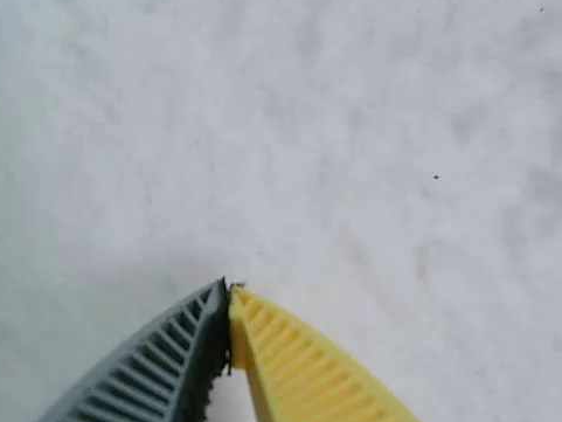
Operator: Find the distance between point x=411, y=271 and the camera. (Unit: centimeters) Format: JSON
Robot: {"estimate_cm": 14}
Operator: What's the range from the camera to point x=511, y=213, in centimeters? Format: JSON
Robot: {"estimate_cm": 14}
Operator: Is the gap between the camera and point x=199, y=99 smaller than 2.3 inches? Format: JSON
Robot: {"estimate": false}
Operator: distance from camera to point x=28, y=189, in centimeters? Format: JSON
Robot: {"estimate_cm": 14}
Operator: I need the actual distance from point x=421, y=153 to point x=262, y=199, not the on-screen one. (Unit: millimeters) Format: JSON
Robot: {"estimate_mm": 44}
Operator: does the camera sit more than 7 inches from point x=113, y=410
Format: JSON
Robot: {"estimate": false}
